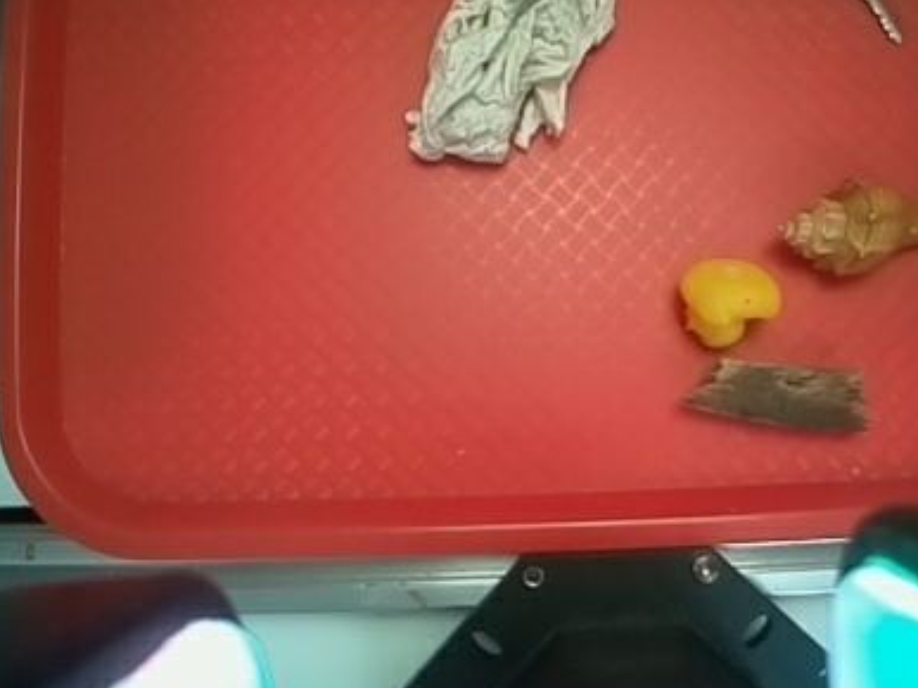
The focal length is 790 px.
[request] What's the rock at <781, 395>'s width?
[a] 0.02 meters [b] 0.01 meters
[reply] [a]
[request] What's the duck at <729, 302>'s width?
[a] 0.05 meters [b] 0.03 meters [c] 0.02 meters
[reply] [b]
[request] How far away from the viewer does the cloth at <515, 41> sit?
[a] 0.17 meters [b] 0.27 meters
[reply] [b]
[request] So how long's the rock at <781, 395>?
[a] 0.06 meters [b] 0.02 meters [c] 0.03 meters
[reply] [a]
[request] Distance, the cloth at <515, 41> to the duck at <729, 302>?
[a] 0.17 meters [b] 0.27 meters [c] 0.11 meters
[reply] [c]
